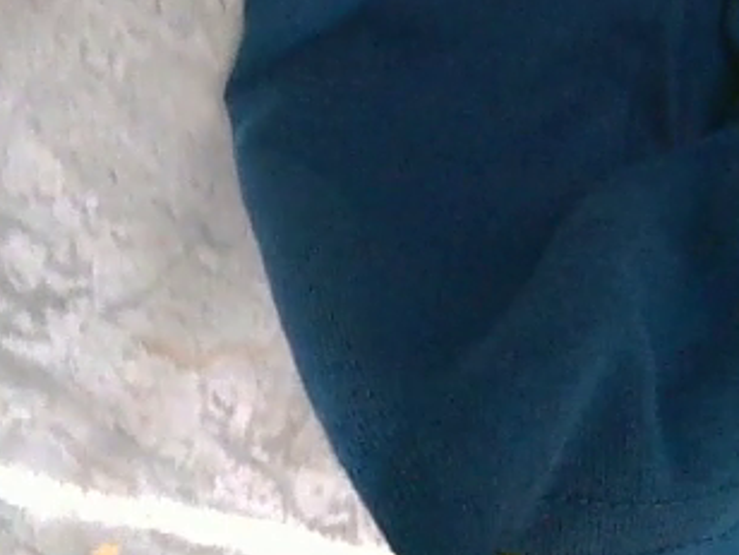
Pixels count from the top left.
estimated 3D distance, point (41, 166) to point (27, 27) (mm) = 29
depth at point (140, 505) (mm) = 226
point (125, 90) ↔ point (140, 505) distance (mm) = 96
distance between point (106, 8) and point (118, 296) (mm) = 63
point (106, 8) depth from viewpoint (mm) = 206
